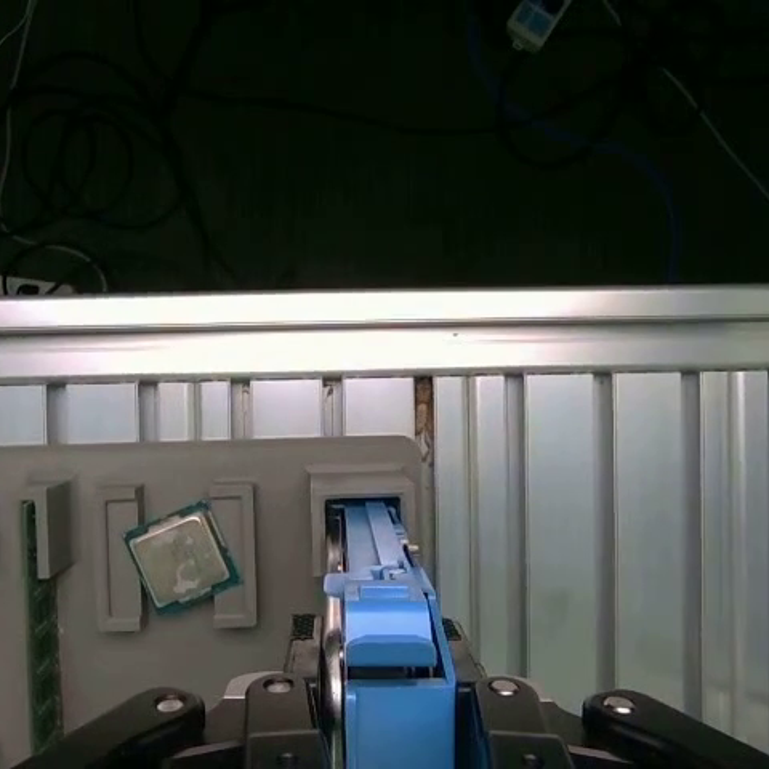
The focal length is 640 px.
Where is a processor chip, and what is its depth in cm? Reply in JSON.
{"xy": [183, 559], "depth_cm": 25.5}
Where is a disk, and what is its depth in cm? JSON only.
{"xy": [383, 638], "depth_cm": 11.8}
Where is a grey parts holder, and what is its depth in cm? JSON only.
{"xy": [148, 475], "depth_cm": 26.4}
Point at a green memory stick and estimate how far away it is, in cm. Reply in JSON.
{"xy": [32, 624], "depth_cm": 24.8}
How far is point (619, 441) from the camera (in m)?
0.282
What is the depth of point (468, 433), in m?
0.281
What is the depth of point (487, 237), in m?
1.112
